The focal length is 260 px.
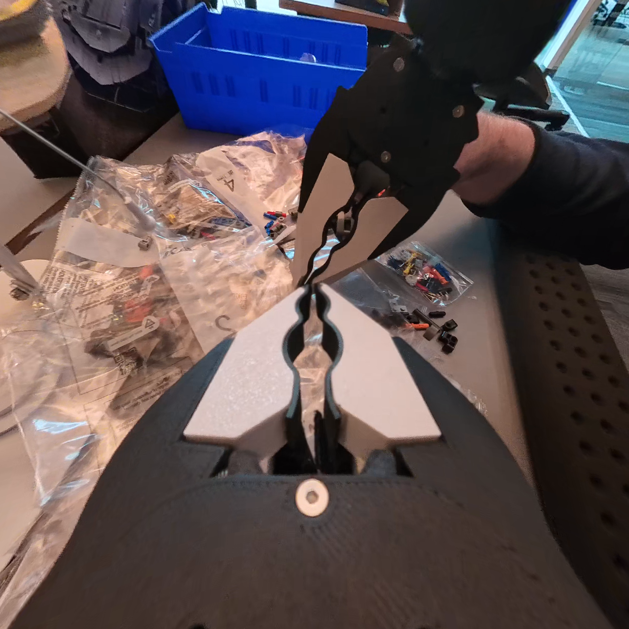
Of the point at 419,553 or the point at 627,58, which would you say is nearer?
the point at 419,553

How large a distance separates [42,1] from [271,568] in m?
0.237

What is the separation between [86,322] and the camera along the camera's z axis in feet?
0.708

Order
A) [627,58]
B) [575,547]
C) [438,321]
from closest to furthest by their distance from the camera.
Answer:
1. [575,547]
2. [438,321]
3. [627,58]

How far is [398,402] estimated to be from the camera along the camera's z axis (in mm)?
72

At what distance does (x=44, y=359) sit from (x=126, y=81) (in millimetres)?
376

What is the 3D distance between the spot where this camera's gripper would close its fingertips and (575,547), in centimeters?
23.4

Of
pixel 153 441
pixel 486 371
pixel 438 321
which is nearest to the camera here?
pixel 153 441

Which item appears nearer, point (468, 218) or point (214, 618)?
point (214, 618)

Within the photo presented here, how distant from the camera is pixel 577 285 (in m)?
0.285

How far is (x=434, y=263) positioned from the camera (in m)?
0.306

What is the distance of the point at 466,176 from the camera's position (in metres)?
0.233

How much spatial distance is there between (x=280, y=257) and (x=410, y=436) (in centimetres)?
24.6

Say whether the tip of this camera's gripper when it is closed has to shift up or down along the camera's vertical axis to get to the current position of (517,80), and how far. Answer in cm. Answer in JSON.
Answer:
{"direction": "up", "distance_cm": 31.7}

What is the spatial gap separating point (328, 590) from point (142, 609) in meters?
0.027

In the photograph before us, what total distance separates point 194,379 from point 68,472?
18.1cm

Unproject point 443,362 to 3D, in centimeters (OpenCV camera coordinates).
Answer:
(12.0, 4.5, 24.5)

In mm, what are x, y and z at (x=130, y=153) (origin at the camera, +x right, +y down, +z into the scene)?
(-264, -232, 380)

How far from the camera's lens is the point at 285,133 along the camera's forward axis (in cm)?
38.4

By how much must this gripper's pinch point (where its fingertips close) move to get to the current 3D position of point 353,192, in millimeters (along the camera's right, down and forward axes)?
(25, -63, 17)

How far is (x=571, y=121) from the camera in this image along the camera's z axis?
94.15 inches

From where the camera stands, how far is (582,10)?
2.517 metres

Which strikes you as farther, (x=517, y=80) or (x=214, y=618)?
(x=517, y=80)

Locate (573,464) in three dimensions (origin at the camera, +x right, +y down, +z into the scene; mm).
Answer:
(185, 107, 188)

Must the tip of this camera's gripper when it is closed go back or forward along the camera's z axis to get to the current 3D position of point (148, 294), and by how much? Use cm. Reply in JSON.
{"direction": "forward", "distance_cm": 8.1}

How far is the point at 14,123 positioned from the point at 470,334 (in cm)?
35.1

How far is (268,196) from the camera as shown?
0.340m
